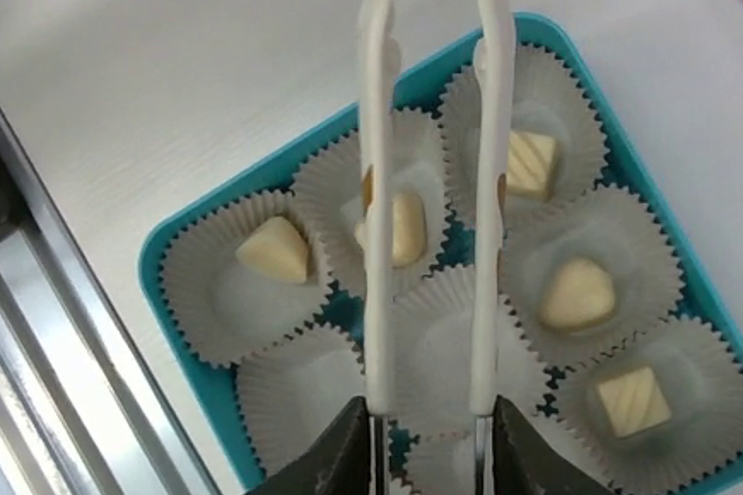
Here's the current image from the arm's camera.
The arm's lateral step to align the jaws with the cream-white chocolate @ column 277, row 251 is 6 cm to the left.
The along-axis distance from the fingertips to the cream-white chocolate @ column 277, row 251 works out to 12 cm.
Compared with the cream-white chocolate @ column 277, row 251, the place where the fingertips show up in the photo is lower.
